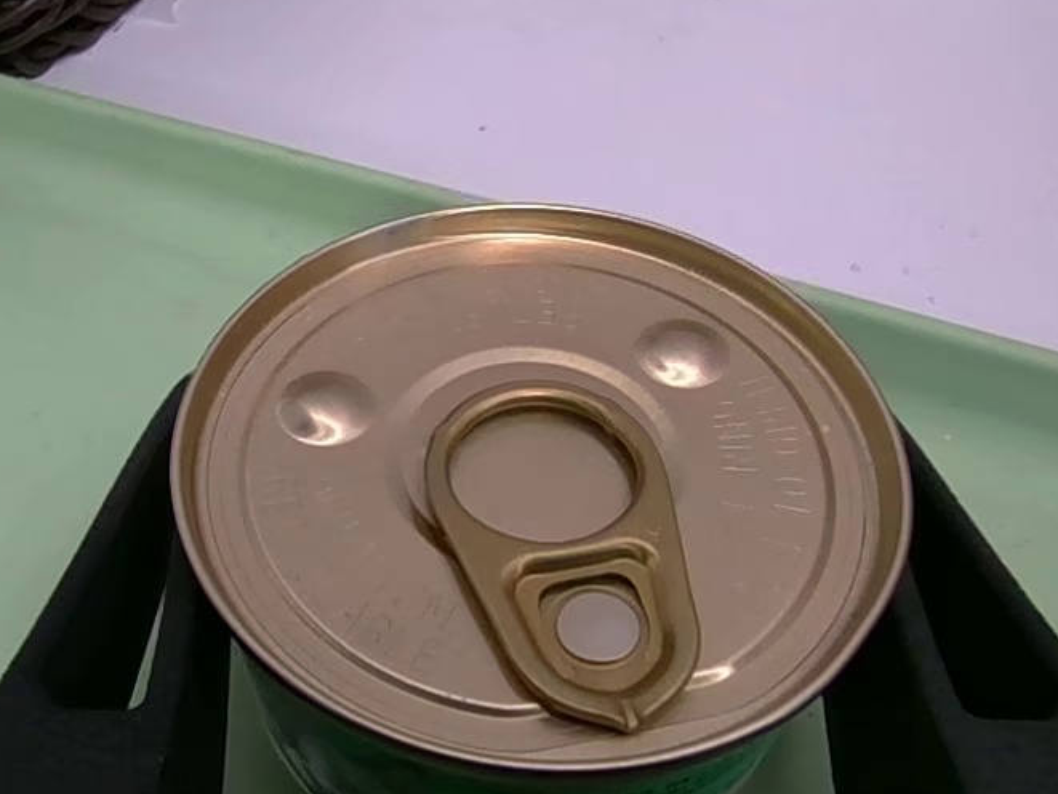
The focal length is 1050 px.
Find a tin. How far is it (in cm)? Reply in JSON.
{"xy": [537, 490], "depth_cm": 9.9}
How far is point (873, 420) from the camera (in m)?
0.102
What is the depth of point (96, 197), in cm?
18.1
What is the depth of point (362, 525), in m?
0.097
